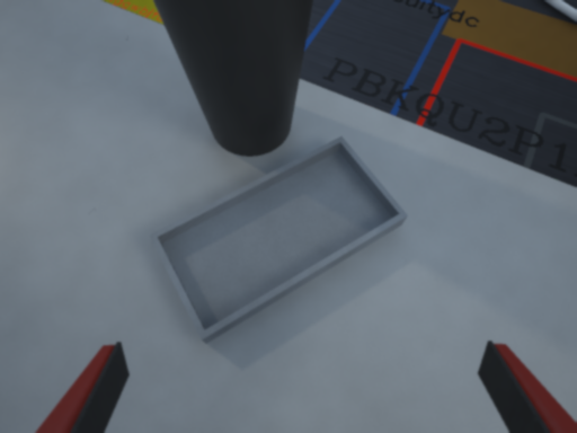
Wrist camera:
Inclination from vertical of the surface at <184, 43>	6°
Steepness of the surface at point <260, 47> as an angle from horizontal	84°
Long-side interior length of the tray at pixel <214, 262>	10 cm
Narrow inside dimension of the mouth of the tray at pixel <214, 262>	5 cm
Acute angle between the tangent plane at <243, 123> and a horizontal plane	84°
